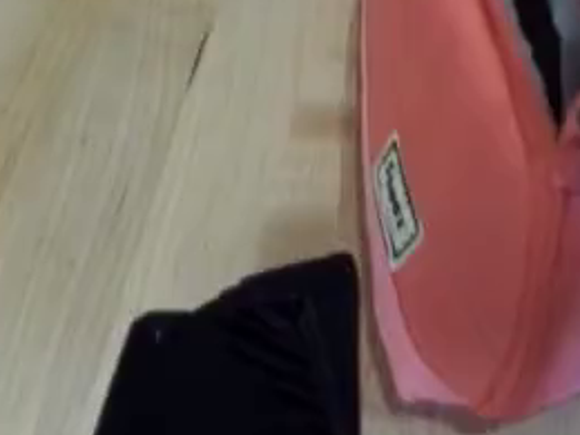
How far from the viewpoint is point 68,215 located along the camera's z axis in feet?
1.035

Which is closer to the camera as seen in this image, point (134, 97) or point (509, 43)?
point (509, 43)

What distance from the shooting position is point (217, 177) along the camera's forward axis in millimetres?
319

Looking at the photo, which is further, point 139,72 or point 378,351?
point 139,72

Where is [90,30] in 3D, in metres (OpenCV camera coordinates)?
(-0.084, -0.079, 0.352)

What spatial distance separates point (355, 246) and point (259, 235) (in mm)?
36

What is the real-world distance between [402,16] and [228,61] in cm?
12.4

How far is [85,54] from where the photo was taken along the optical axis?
1.137 ft

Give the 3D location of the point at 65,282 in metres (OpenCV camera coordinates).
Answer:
(-0.081, 0.024, 0.304)

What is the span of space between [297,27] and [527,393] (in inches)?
7.67

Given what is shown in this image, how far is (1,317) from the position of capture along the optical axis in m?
0.299

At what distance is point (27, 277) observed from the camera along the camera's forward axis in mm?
305

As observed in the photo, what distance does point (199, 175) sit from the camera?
0.320m

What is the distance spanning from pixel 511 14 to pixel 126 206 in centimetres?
16.9

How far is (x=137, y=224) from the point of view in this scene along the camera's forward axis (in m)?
0.312

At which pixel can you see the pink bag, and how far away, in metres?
[485, 190], 0.211 metres

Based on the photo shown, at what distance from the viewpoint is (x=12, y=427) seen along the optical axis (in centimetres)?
28.2

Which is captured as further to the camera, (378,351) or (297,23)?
(297,23)
